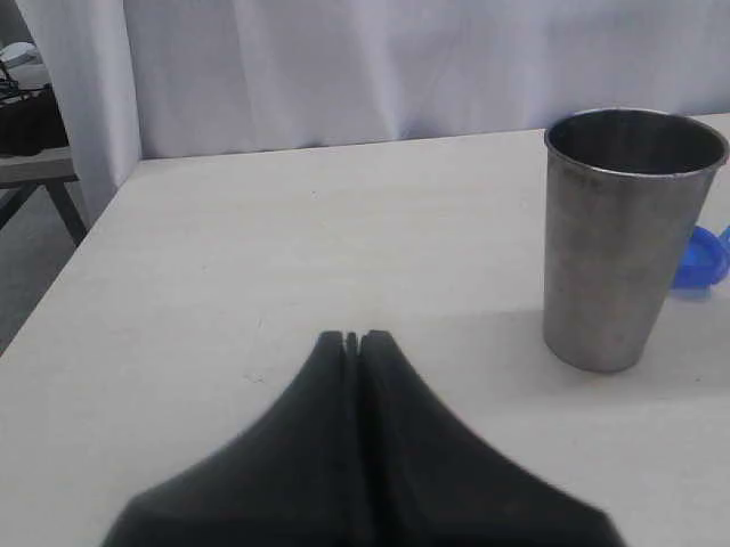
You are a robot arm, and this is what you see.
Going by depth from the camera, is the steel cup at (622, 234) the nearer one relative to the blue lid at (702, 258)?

Yes

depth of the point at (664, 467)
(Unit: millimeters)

288 millimeters

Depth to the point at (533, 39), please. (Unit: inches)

25 inches

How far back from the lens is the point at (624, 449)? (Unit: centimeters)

30 centimeters

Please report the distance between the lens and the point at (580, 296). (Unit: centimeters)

32 centimeters

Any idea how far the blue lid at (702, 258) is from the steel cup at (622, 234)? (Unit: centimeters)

18 centimeters

